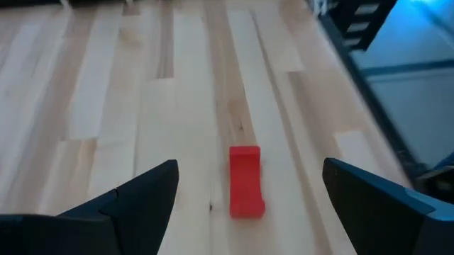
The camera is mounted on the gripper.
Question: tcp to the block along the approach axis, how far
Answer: 91 millimetres.

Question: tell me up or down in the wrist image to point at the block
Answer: Down.

